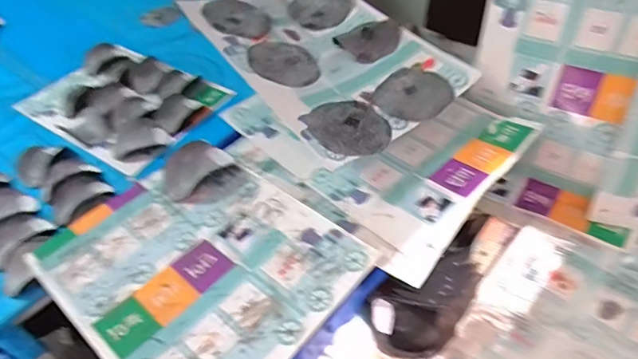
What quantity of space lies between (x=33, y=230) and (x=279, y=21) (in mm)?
712

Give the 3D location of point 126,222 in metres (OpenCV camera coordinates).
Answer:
(-0.345, 0.076, 0.876)

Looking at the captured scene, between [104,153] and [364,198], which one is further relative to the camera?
[104,153]

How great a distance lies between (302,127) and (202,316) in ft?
1.181

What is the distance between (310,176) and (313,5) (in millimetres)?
471

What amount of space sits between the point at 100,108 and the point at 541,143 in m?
1.151

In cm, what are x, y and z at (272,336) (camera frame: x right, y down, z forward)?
(-6.8, 22.7, 71.1)

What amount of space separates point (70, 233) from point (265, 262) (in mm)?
354

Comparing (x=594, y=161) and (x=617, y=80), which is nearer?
(x=617, y=80)

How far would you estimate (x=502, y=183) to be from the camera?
1.096 m

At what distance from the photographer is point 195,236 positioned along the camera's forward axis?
2.791ft

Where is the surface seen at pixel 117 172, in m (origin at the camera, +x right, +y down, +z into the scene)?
(-0.512, -0.017, 1.246)

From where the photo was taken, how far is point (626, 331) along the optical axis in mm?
832

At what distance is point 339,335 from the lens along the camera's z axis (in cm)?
88.8

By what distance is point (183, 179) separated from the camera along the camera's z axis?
2.997 feet

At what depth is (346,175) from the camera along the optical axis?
0.923m

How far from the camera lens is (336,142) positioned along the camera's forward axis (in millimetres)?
870

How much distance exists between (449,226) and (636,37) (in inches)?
17.75

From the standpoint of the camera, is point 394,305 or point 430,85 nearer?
point 394,305

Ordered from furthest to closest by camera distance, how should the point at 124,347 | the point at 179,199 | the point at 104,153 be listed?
the point at 104,153, the point at 179,199, the point at 124,347

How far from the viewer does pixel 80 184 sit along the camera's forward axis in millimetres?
1139

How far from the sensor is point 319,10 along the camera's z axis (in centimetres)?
115.8

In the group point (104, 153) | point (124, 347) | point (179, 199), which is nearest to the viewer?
point (124, 347)
